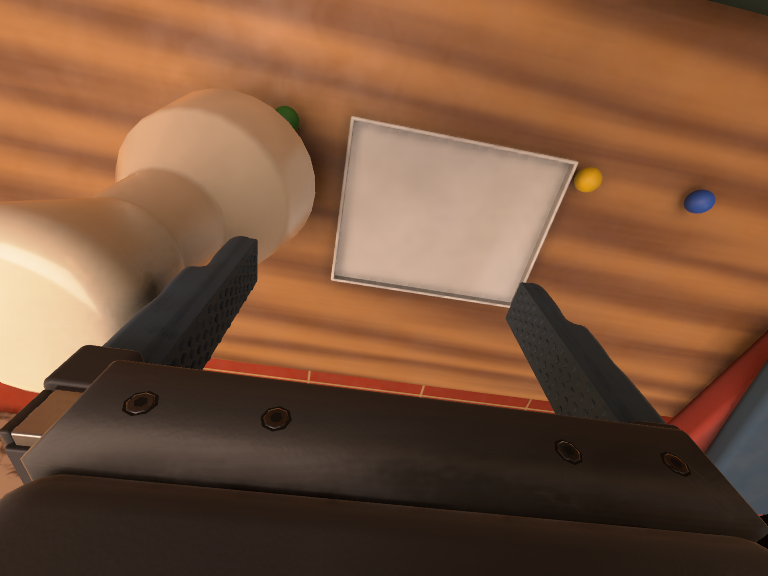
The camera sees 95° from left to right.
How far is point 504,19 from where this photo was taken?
0.24m

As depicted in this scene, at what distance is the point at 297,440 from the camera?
5.4 cm

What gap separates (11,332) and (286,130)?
0.17 metres

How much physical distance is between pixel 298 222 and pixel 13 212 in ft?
0.49

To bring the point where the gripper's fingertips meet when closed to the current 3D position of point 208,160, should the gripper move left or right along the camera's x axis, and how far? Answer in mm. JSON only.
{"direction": "left", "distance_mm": 84}

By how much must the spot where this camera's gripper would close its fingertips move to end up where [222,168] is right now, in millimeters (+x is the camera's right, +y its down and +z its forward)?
(-79, -54, 16)

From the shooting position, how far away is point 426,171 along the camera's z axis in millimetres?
286

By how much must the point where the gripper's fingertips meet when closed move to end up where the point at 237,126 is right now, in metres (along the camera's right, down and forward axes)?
(-0.077, -0.079, 0.028)

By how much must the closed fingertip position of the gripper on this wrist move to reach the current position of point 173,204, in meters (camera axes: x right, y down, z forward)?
(-0.086, -0.030, -0.012)

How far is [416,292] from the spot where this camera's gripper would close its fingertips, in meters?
0.18

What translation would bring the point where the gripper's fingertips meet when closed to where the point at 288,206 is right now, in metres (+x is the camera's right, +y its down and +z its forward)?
(-0.057, -0.044, 0.051)

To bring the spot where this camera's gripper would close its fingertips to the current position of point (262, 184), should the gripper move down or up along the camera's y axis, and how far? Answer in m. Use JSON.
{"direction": "up", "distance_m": 0.051}

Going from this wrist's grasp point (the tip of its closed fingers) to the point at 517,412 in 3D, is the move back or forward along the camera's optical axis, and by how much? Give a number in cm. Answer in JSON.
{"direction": "back", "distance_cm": 8.5}

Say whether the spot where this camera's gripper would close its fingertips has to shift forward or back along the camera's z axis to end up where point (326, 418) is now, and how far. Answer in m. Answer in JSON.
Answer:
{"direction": "back", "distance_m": 0.094}

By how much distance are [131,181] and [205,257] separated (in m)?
0.04

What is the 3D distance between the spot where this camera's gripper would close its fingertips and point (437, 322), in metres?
0.22

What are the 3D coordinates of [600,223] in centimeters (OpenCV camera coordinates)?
(19.2, -5.7, 31.4)

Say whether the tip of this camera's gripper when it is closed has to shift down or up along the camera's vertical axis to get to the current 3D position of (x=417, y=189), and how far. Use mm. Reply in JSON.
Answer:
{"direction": "up", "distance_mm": 78}

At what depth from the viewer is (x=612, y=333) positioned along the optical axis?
375mm

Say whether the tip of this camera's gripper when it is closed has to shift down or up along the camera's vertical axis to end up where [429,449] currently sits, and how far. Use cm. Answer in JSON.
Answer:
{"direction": "down", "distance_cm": 2.9}
